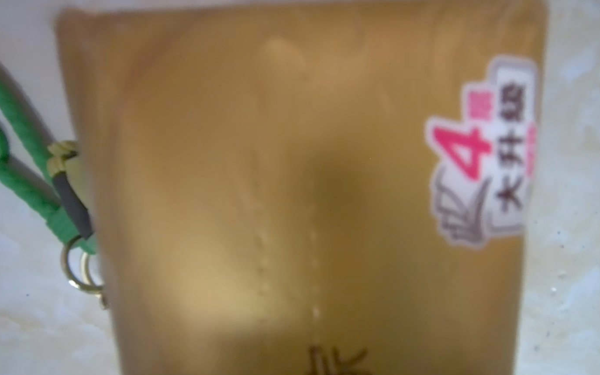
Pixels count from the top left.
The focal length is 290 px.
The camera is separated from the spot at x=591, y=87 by 104 millimeters.
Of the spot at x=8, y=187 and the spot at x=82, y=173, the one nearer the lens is the spot at x=82, y=173.
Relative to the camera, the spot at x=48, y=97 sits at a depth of 128 millimeters.
